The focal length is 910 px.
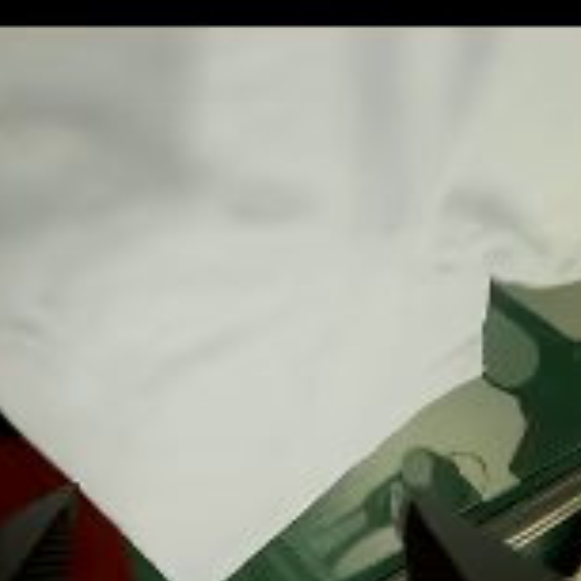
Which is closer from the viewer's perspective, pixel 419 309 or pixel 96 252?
pixel 96 252

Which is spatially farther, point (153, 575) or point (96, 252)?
point (153, 575)

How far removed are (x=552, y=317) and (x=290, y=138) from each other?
0.240m

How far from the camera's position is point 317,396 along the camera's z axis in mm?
366

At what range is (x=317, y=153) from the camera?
28.6 cm

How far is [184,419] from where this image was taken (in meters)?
0.318

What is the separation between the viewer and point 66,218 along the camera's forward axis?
238mm

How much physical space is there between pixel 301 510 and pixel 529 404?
16.9 cm

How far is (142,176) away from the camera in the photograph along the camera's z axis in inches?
9.73

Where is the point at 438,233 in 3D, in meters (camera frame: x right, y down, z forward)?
(0.057, -0.022, 0.356)

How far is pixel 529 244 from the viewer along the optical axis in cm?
40.7

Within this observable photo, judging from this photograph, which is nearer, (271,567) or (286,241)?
(286,241)

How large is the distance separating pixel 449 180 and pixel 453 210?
0.055 feet

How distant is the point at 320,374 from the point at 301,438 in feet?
0.114

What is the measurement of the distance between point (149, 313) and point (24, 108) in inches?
3.23

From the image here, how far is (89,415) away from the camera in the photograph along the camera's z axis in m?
0.285

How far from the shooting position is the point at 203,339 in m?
0.300

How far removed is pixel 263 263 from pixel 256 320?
0.024m

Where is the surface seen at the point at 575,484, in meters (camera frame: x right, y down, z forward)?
(0.200, 0.136, 0.643)

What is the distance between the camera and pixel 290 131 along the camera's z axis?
27.3 centimetres

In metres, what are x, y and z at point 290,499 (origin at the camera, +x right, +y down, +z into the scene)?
(0.000, 0.093, 0.401)
